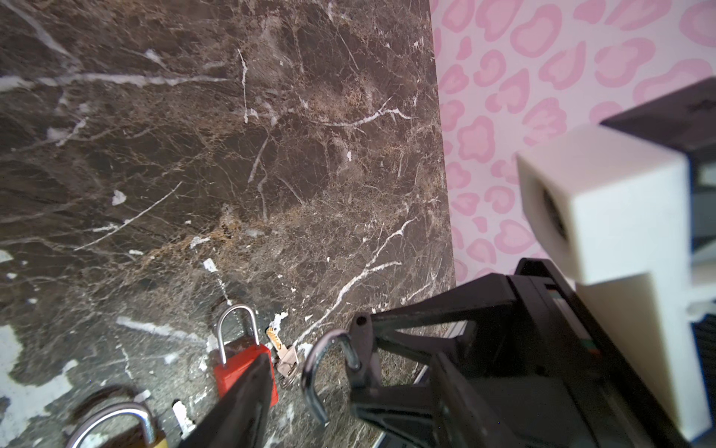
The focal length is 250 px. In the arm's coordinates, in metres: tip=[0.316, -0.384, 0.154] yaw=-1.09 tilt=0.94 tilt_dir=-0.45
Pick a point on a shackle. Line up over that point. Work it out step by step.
Shackle: pixel (309, 376)
Where the gripper would land: (204, 301)
Offset right in the picture ≈ -0.012 m, after correcting for the viewing angle (in raw pixels, the point is right of the landing spot)
Offset up in the picture ≈ -0.001 m
Picture right, in the arm's axes = (cos(yaw), sin(yaw)) = (cos(-1.09), sin(-1.09)) = (0.462, -0.887)
Picture up, in the arm's axes = (-sin(yaw), cos(yaw)) = (0.887, 0.462)
Move = offset right * picture right + offset up * picture up = -0.012 * (0.462, -0.887) + (-0.001) * (0.887, 0.462) = (-0.006, 0.010) m
New position = tip + move = (0.316, -0.384) + (-0.006, 0.010) = (0.310, -0.374) m
Distance to move = sqrt((-0.006)^2 + 0.010^2) = 0.012 m
Lined up before the move (within 0.02 m)? 0.012 < 0.02, so yes
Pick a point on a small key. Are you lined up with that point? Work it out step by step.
Small key: pixel (284, 355)
Where the gripper would land: (204, 301)
Offset right in the picture ≈ 0.069 m
Offset up in the picture ≈ -0.060 m
Picture right, in the arm's axes = (cos(yaw), sin(yaw)) = (cos(-1.09), sin(-1.09)) = (0.462, -0.887)
Picture up, in the arm's axes = (-sin(yaw), cos(yaw)) = (0.887, 0.462)
Move = offset right * picture right + offset up * picture up = 0.069 * (0.462, -0.887) + (-0.060) * (0.887, 0.462) = (-0.021, -0.089) m
New position = tip + move = (0.316, -0.384) + (-0.021, -0.089) = (0.295, -0.473) m
Distance to move = sqrt((-0.021)^2 + (-0.089)^2) = 0.091 m
Lined up (within 0.02 m)? 0.091 >= 0.02, so no
